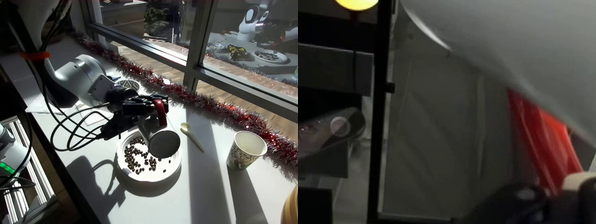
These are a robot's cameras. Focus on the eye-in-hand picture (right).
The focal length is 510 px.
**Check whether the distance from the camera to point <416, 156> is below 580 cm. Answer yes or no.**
Yes.

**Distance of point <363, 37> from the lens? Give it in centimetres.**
Estimated at 294.1 cm.

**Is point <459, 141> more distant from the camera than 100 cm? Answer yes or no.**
Yes.

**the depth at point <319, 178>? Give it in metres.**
Depth: 2.491 m.

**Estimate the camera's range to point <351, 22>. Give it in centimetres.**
I'd estimate 293.5 cm.

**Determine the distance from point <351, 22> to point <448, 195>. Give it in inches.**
About 44.2 in apart.

